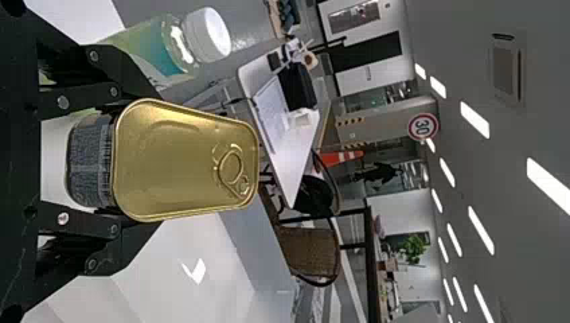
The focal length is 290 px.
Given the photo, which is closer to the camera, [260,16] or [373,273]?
[373,273]

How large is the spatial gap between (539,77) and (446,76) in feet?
9.352

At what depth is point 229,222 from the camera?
503 mm

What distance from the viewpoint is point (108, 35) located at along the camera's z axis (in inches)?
13.98

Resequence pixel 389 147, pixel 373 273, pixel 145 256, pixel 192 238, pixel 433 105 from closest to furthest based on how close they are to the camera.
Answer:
pixel 145 256
pixel 192 238
pixel 373 273
pixel 433 105
pixel 389 147

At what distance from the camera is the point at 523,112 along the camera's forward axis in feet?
10.604

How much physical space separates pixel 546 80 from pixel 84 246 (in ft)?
12.365

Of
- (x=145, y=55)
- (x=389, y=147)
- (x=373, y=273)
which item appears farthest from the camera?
(x=389, y=147)

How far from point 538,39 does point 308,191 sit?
9.346 ft

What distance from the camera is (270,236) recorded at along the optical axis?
0.497 metres

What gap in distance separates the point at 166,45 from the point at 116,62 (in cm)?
11.2

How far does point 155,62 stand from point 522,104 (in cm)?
405.2

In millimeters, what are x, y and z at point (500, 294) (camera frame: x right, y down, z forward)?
(3559, 2211, 4761)

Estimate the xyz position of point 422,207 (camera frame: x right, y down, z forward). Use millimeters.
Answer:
(4192, 1451, 8842)

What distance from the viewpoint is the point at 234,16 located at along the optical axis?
9.751 feet

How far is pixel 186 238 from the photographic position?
1.351 feet

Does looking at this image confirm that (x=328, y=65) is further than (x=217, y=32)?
Yes

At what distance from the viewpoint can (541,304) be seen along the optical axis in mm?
3665

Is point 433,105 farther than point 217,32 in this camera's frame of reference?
Yes

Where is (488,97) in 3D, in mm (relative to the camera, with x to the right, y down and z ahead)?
(2807, -869, 3981)

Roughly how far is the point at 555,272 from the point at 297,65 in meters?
3.950

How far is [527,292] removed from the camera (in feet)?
12.915

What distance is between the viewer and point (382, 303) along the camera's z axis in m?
1.418
